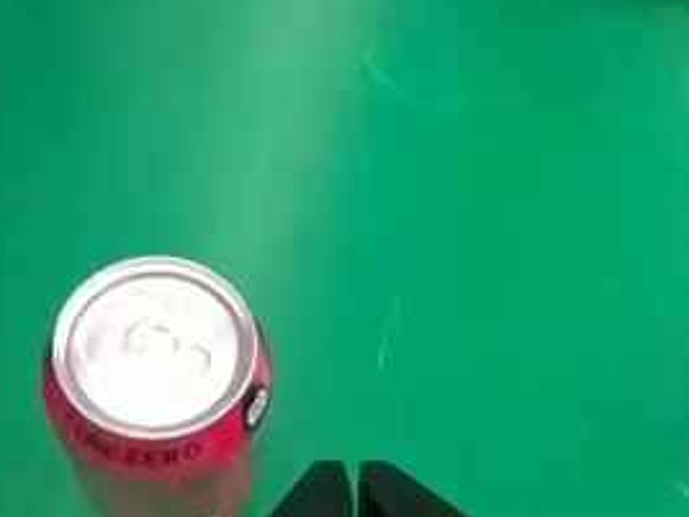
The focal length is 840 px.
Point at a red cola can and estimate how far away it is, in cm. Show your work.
Location: (158, 353)
Edge pixels: (47, 407), (266, 407)
Size in the image = 266 - 47 = 219 px
Physical size ≈ 5.8 cm
Distance from the camera = focal length * physical size / size in the image = 840 * 5.8 / 219 = 22.2 cm
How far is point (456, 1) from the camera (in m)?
0.464
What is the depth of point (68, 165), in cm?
39.4
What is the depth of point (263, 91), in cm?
42.4
